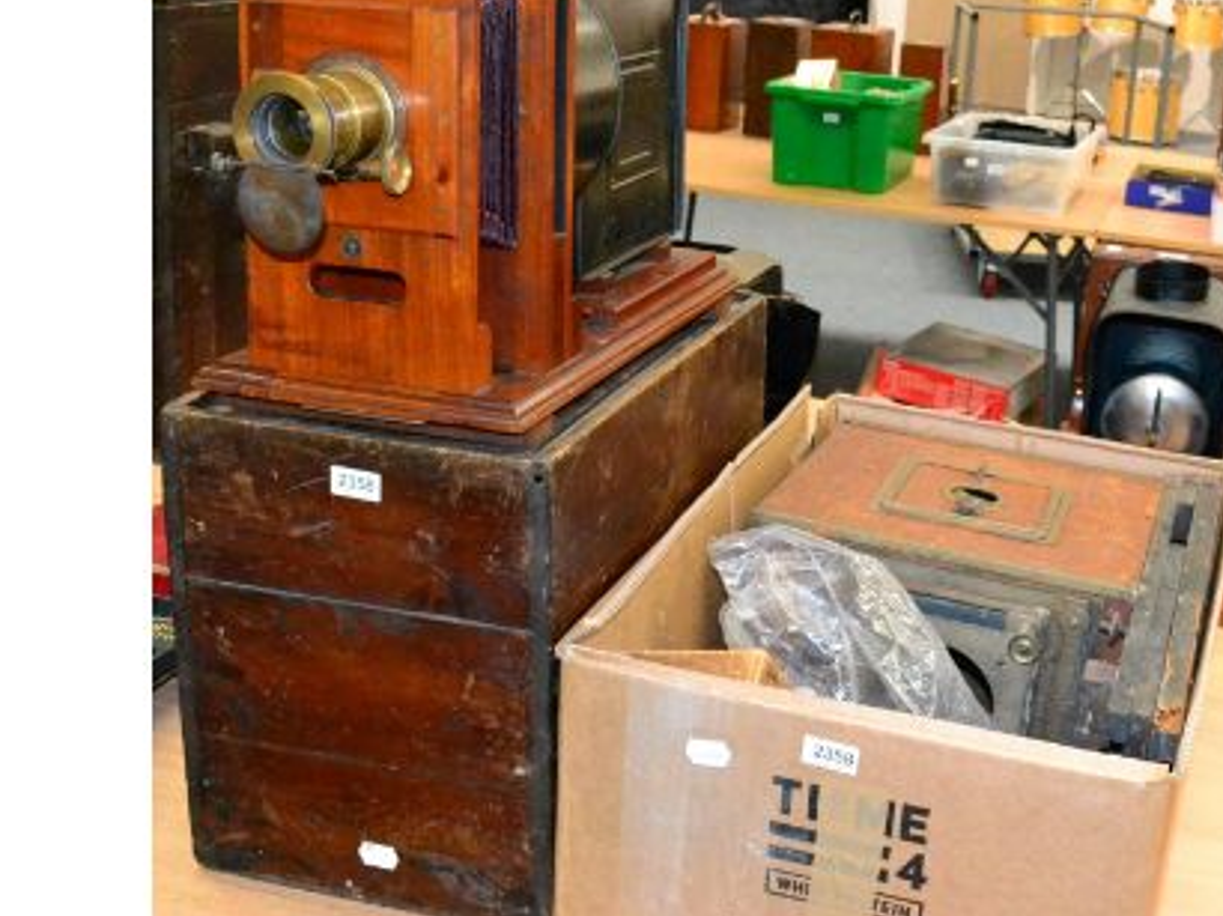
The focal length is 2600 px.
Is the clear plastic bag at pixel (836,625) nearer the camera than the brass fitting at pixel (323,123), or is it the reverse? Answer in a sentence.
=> Looking at the clear plastic bag at pixel (836,625) and the brass fitting at pixel (323,123), what sits nearer the lens is the brass fitting.
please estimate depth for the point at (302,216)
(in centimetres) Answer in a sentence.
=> Seen from the camera, the point at (302,216) lies at a depth of 191.4 centimetres.
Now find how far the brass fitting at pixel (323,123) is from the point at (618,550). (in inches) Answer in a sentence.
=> The straight-line distance between the point at (618,550) and the brass fitting at pixel (323,123) is 18.3 inches.
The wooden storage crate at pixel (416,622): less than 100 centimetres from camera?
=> No.
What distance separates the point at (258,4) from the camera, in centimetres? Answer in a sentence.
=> The distance from the camera to the point at (258,4) is 199.5 centimetres.
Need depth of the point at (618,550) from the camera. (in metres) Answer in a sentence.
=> The estimated depth of the point at (618,550) from the camera is 2.163 metres.
